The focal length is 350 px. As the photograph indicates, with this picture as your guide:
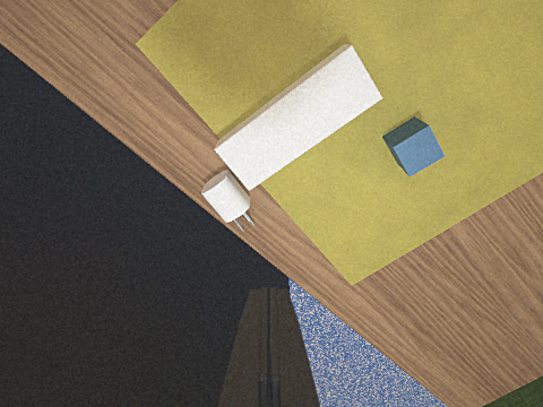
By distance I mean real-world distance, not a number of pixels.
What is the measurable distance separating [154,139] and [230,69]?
0.316ft

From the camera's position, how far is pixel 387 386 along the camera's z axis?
182.7cm

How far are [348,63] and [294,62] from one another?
0.166 ft

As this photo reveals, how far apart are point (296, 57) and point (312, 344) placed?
5.307ft

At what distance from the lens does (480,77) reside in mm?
304

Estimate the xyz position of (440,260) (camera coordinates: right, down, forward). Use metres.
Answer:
(0.188, 0.064, 0.390)

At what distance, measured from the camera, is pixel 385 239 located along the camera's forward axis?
0.377m

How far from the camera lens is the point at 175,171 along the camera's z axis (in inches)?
13.44

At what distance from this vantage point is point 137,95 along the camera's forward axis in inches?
12.18

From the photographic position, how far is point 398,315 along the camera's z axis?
427 millimetres

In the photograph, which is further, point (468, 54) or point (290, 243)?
point (290, 243)

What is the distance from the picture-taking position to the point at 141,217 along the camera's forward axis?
2.662 ft

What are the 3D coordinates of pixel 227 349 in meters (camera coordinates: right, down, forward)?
(-0.091, 0.305, 0.730)

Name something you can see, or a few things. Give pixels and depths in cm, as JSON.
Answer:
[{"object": "cube", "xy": [413, 146], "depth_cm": 29.7}, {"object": "plug", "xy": [227, 198], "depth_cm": 31.8}, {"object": "block", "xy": [299, 118], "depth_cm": 28.7}]

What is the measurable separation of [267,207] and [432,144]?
0.163m

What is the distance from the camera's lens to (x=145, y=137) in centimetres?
32.6

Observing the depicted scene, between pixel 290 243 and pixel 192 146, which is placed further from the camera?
pixel 290 243
